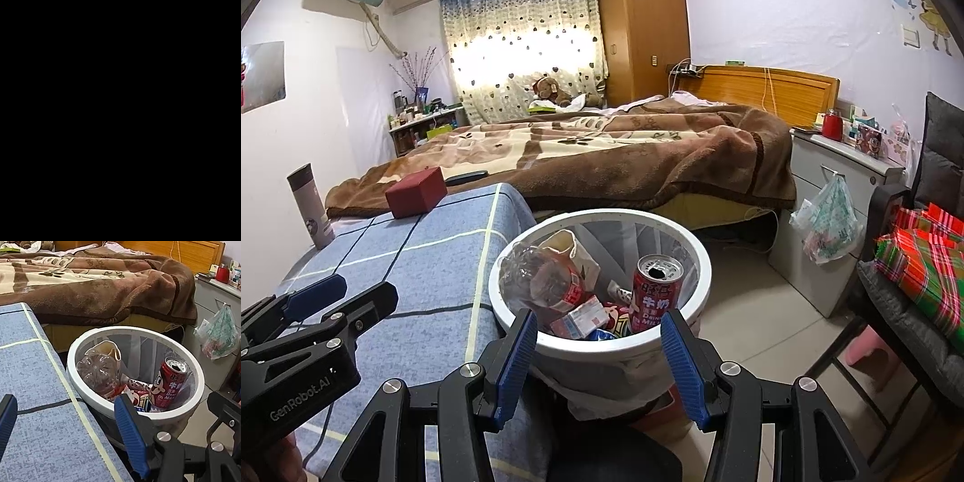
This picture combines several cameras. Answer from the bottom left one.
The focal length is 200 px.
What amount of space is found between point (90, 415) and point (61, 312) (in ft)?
1.724

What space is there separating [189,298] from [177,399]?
83.4 cm

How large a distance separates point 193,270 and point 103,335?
123.2 centimetres

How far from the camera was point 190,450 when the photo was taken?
0.081 m

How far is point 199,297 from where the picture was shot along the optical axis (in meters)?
0.996

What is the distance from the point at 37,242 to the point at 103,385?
2.490 m

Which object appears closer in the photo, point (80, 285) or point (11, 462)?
point (11, 462)

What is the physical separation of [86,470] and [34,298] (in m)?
0.618

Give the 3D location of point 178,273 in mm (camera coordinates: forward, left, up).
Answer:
(1008, -359, 481)

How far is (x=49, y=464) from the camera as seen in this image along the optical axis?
0.544 ft

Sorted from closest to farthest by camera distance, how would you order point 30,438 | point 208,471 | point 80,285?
point 208,471
point 30,438
point 80,285

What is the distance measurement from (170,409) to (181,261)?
136.5 cm

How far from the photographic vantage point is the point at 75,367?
0.283 metres

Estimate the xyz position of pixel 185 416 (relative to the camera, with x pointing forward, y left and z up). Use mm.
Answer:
(255, -93, -74)

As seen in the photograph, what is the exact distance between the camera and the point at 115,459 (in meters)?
0.188

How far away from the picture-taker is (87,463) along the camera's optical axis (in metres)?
0.177

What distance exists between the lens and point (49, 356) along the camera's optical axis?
301 mm

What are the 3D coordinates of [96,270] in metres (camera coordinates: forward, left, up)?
(1.041, 0.114, 0.523)

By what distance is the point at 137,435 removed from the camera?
0.279 ft

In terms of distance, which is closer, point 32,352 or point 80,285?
point 32,352

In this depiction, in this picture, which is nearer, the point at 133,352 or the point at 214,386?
the point at 133,352

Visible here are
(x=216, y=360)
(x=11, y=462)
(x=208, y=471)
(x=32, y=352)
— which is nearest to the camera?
(x=208, y=471)

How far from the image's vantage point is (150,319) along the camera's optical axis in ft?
3.098
